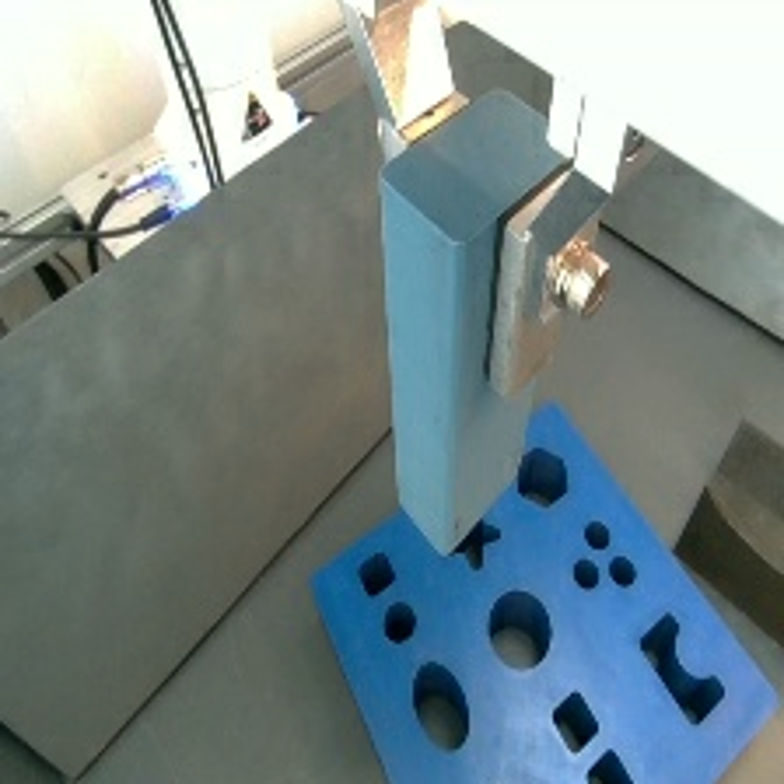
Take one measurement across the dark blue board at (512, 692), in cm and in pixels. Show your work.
True size ≈ 22.6 cm
Endpoints: (390, 783), (681, 570)
Apparent size = sqrt((681 - 390)^2 + (783 - 570)^2) = 361 px
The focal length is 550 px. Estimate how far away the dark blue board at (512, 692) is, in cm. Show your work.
Distance = focal length * true size / apparent size = 550 * 22.6 / 361 = 34.4 cm
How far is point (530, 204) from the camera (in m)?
0.122
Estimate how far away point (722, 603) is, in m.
0.427
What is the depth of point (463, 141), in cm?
13.1
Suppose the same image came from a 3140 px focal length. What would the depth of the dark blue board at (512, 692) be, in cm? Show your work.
Distance = focal length * true size / apparent size = 3140 * 22.6 / 361 = 196.6 cm
